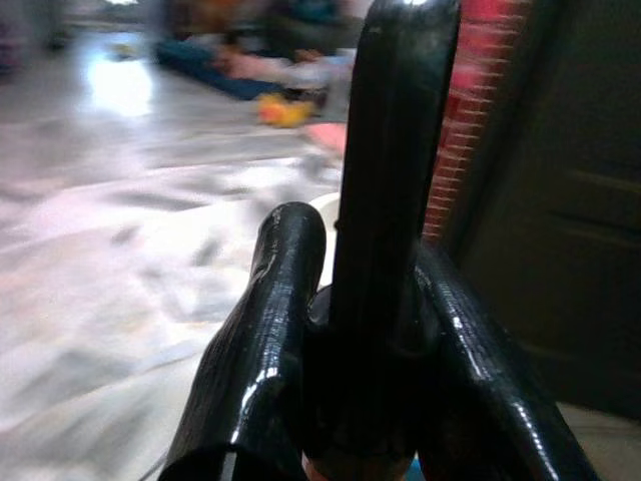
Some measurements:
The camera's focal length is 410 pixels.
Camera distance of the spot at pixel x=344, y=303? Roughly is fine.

about 60 mm

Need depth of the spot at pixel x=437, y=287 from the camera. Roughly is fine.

about 70 mm

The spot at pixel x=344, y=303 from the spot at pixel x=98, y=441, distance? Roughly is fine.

about 943 mm

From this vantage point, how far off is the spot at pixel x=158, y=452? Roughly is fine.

about 795 mm

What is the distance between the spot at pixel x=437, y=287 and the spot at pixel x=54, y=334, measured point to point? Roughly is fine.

about 1122 mm

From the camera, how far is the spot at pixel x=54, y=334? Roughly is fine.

about 956 mm

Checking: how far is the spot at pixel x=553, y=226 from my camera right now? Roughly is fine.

about 799 mm

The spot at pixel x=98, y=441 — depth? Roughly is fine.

about 795 mm

